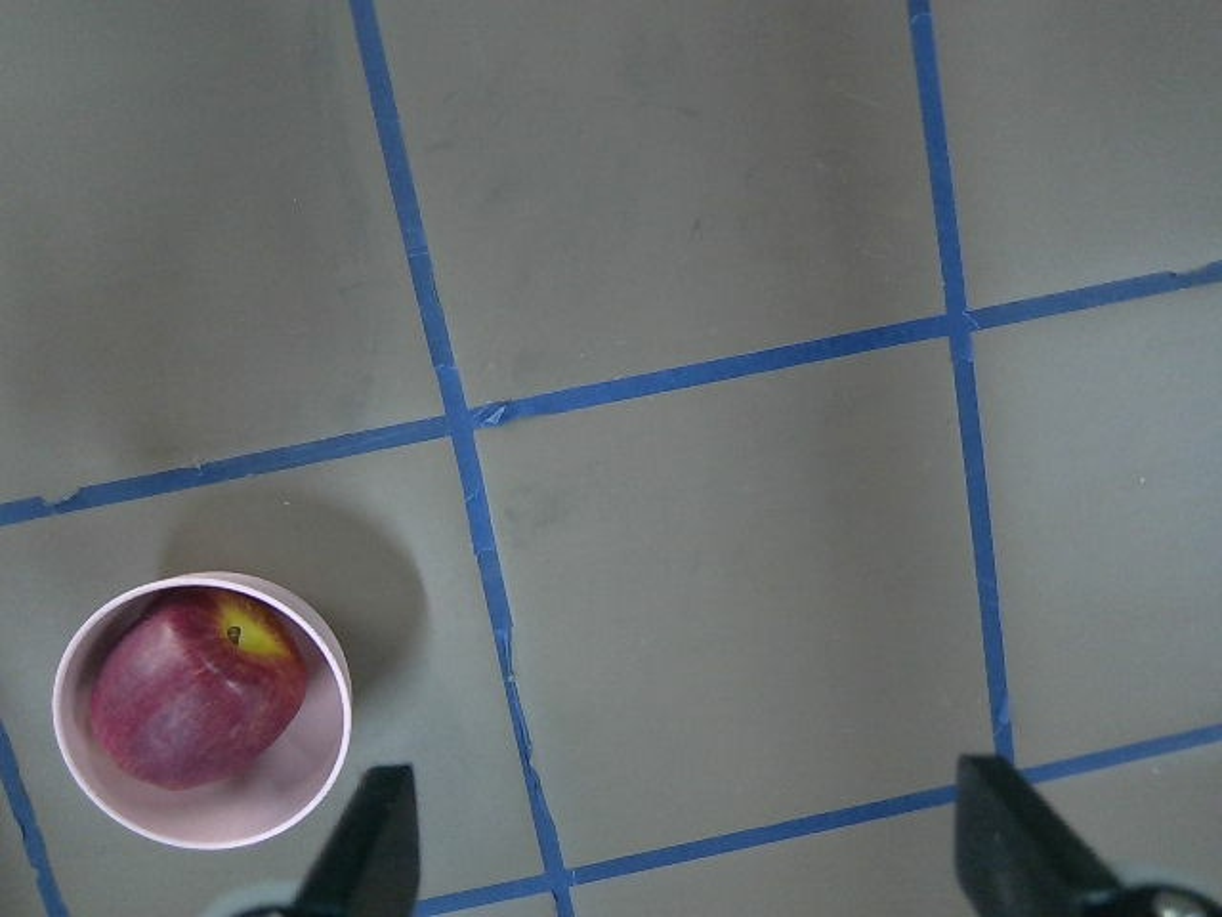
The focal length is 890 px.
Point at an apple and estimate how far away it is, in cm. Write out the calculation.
Pixel: (201, 686)
Opposite edges: (132, 627), (262, 751)
Span in the image = sqrt((262 - 132)^2 + (751 - 627)^2) = 180 px
True span ≈ 7.1 cm
Depth = focal length * true span / span in the image = 890 * 7.1 / 180 = 35.1 cm
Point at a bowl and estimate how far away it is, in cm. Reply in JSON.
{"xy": [243, 810], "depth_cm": 38.0}
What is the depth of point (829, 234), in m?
0.40
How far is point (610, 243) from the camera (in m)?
0.39
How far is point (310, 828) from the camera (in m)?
0.43
